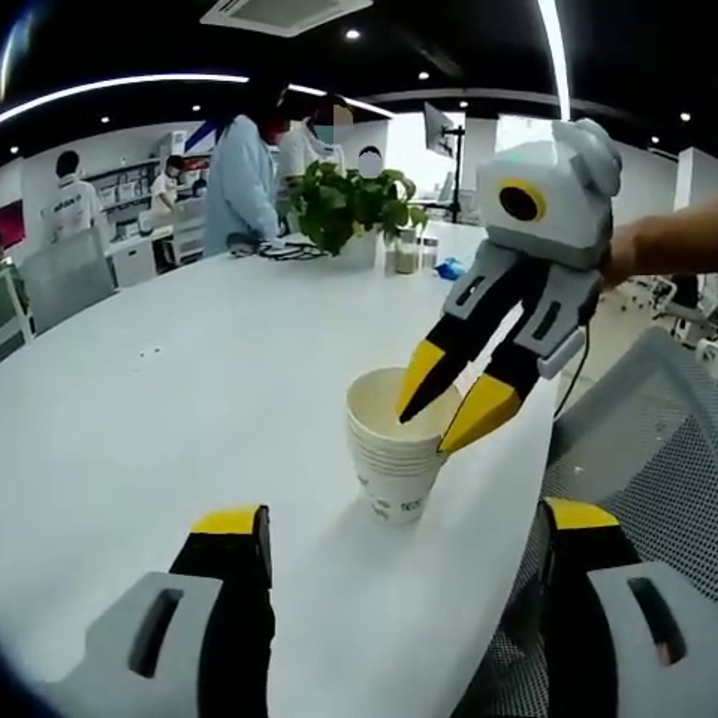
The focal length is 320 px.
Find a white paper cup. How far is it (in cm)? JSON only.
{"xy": [398, 462], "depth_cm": 18.0}
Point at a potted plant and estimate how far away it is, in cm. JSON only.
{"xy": [341, 208], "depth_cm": 68.8}
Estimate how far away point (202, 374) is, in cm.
39.1
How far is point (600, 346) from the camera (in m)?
2.262
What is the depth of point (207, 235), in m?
1.100
